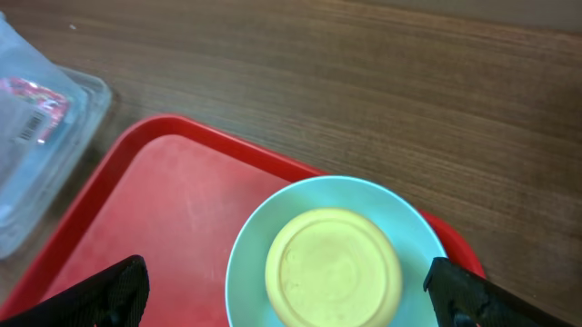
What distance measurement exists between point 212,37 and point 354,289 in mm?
276

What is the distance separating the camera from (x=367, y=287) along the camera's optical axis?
0.115 metres

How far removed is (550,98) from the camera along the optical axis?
0.220m

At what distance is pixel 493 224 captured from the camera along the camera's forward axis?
0.642ft

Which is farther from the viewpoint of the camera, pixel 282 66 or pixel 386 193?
pixel 282 66

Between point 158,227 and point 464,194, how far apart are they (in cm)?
23.0

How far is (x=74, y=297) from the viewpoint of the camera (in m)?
0.065

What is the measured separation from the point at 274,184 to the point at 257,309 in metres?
0.093

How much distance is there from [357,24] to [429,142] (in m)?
0.132

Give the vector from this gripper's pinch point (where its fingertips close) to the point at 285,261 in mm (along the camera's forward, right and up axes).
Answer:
(33, -1, -8)

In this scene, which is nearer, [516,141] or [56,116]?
[516,141]

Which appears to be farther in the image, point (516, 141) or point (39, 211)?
point (39, 211)

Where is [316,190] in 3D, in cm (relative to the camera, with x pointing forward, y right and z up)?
(17.7, 1.7, -1.7)

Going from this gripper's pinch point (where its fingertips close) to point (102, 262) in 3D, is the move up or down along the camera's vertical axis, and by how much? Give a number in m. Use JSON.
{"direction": "down", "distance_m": 0.045}

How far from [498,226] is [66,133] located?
0.364 m

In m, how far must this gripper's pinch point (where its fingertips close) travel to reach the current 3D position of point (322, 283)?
0.033

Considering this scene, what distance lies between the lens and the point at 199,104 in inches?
10.71

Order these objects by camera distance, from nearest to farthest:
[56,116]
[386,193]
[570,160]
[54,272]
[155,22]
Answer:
[386,193]
[570,160]
[54,272]
[56,116]
[155,22]

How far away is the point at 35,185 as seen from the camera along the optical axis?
260 mm

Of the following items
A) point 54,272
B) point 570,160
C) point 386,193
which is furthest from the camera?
point 54,272

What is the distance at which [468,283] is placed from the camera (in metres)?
0.075

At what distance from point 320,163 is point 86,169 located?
0.212 m

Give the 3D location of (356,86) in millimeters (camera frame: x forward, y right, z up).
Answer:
(251, 58, 65)

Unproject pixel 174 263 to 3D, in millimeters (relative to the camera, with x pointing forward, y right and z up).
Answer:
(221, -86, -77)

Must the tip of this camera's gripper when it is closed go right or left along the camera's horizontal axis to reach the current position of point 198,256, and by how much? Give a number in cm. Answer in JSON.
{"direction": "left", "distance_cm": 6.7}

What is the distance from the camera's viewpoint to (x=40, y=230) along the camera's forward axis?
25.2cm

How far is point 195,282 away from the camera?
0.214m
